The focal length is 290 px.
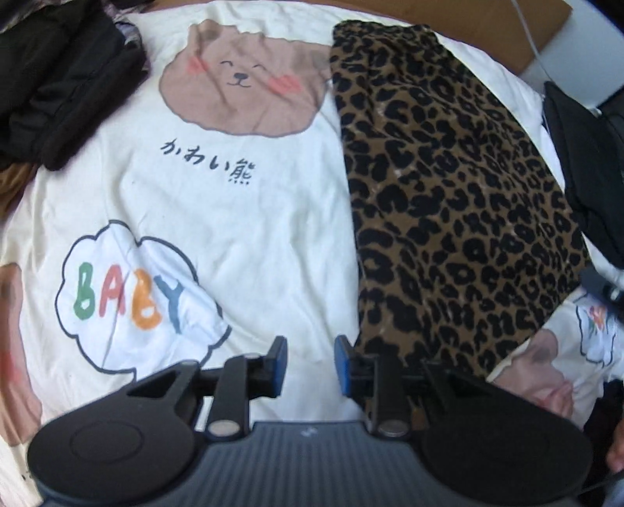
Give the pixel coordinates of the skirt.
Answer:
[449,187]

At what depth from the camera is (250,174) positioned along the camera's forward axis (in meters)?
0.25

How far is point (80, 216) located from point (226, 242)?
165 mm

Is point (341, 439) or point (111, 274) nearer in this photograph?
point (341, 439)

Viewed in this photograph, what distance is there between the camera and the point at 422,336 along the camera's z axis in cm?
19.9

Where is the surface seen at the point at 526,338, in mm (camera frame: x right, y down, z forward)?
(220, 64, 228)

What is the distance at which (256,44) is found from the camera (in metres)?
0.28

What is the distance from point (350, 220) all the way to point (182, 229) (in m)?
0.15

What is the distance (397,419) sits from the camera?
6.3 cm

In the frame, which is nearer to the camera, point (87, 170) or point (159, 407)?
point (159, 407)

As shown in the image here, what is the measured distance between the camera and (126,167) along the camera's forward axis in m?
0.23

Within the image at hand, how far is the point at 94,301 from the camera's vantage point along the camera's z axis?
20.9cm

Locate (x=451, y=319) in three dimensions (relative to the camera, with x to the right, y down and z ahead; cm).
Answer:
(12.3, 3.9, 22.9)

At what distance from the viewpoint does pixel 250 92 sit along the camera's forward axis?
0.883ft

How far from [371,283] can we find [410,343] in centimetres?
5.4

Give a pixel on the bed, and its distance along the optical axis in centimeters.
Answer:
(234, 218), 24.3 centimeters

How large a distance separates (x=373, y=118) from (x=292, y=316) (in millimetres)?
204

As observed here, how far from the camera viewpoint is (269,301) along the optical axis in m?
0.23
